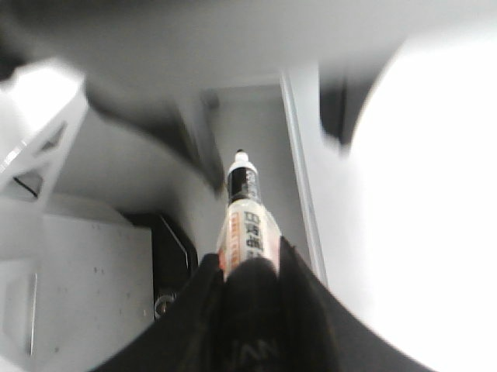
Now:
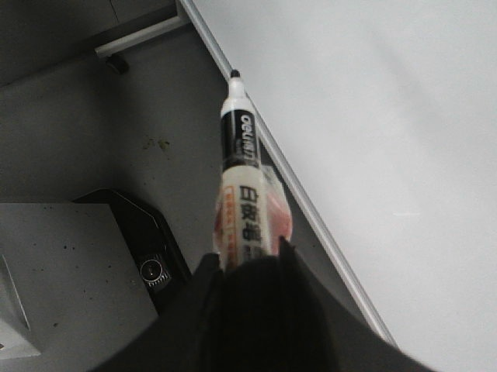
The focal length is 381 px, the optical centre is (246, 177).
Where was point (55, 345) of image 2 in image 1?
[49, 371]
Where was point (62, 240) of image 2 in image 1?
[95, 262]
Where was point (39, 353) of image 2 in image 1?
out of view
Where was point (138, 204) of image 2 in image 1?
[178, 235]
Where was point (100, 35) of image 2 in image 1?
hidden
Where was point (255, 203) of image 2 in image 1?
moved
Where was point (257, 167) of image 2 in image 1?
moved
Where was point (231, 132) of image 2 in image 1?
moved
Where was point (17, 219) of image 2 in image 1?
[63, 235]
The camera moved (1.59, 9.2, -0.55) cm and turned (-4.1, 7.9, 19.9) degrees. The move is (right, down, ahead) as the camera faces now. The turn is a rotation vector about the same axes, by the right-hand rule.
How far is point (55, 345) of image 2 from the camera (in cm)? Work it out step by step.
Match in image 1: (49, 371)
Lens distortion: small
Corrected for the turn = (49, 371) rotated by (4.1, -7.9, -19.9) degrees = (67, 416)
Shift in y = 416 − 345 = 71 px
Pixels from centre = 416 − 177 = 239 px
Depth = (focal length × move down − pixels from centre × move ahead) ÷ shift = (381 × 9.2 − 239 × (-0.55)) ÷ 71 = (3505.2 − (-131.45)) ÷ 71 = 3636.65 ÷ 71 = 51.2 cm
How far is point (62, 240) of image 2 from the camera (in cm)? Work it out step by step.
Match in image 1: (95, 262)
Lens distortion: small
Corrected for the turn = (95, 262) rotated by (4.1, -7.9, -19.9) degrees = (71, 296)
Shift in y = 296 − 240 = 56 px
Pixels from centre = 296 − 177 = 119 px
Depth = (focal length × move down − pixels from centre × move ahead) ÷ shift = (381 × 9.2 − 119 × (-0.55)) ÷ 56 = (3505.2 − (-65.45)) ÷ 56 = 3570.65 ÷ 56 = 63.8 cm
